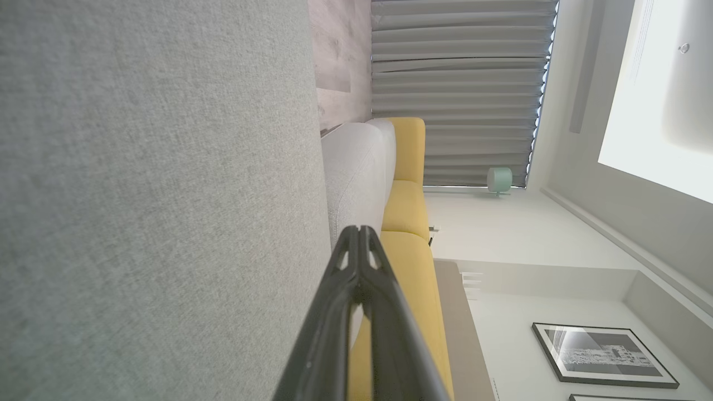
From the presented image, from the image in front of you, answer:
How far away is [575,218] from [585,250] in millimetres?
755

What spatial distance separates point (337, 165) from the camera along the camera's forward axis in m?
0.810

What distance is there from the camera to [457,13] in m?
3.030

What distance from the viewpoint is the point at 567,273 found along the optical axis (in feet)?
6.225

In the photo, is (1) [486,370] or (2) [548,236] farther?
(2) [548,236]

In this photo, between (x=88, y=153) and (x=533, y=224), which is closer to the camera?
(x=88, y=153)

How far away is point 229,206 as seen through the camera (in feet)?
0.536

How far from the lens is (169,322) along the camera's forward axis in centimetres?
12.4

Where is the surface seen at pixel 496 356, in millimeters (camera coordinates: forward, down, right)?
(1537, 832, 795)

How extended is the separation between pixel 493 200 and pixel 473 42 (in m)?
1.855

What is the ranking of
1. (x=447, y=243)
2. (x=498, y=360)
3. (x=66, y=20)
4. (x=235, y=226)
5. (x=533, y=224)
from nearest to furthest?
(x=66, y=20) → (x=235, y=226) → (x=498, y=360) → (x=447, y=243) → (x=533, y=224)

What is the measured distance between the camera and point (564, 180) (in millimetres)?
3112

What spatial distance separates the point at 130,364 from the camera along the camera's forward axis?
10.6cm

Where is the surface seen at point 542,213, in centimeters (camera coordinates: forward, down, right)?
(279.8, 2.0, 192.7)

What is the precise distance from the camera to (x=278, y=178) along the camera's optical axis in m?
0.222

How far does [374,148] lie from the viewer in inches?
46.52

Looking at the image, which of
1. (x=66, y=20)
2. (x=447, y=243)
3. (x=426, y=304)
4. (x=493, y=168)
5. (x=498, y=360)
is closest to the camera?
(x=66, y=20)

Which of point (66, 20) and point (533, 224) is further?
point (533, 224)

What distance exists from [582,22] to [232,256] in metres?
4.161

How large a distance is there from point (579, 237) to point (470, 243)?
0.976 m

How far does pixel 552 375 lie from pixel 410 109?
303.2 cm

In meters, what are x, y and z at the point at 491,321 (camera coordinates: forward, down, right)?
(1.784, 0.730, 0.884)

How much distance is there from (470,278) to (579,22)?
3066 millimetres
